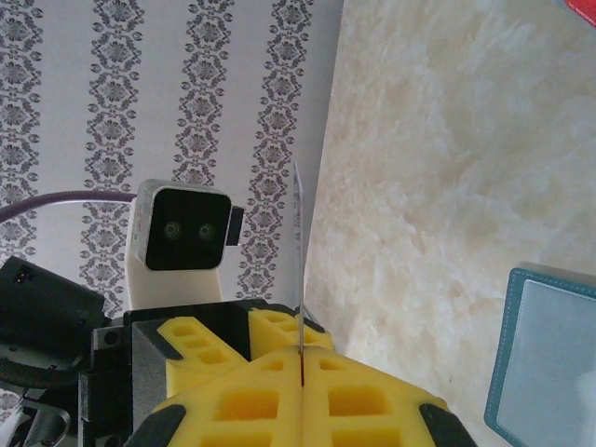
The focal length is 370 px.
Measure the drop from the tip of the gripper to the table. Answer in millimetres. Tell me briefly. The tool tip's height over the table is 173 mm.
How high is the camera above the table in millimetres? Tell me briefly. The camera is 203 mm above the table.
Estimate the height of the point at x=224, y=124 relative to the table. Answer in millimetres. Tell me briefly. Relative to the table, the height of the point at x=224, y=124 is 159 mm.
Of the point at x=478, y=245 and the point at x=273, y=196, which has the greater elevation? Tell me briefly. Of the point at x=478, y=245 and the point at x=273, y=196, the point at x=273, y=196 is higher.
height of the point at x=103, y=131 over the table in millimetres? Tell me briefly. The point at x=103, y=131 is 346 mm above the table.
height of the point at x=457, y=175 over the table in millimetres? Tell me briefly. Relative to the table, the height of the point at x=457, y=175 is 0 mm.
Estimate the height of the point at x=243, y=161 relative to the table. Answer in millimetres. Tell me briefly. Measured up from the table, the point at x=243, y=161 is at 120 mm.
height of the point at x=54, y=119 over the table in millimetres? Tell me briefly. Relative to the table, the height of the point at x=54, y=119 is 415 mm.
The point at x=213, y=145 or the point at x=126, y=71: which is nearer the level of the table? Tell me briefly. The one that's lower is the point at x=213, y=145.
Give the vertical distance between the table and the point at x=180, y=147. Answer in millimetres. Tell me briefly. The point at x=180, y=147 is 228 mm above the table.
